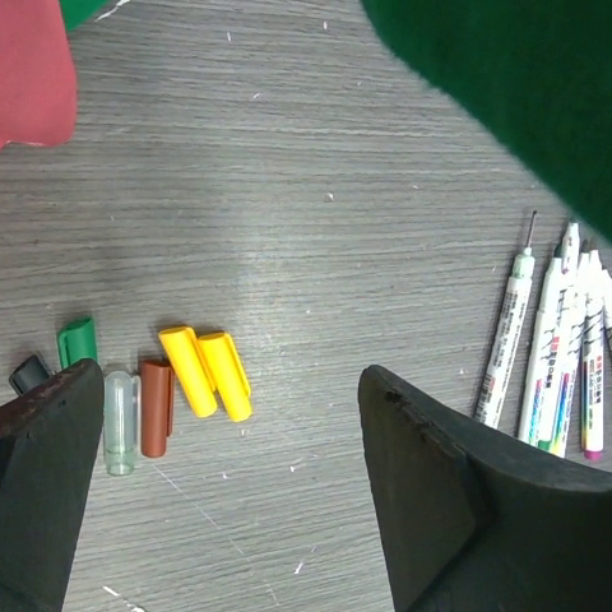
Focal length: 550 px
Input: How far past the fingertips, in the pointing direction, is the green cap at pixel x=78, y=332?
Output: 47mm from the fingertips.
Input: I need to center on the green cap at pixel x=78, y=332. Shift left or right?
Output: Left, as far as I can tell.
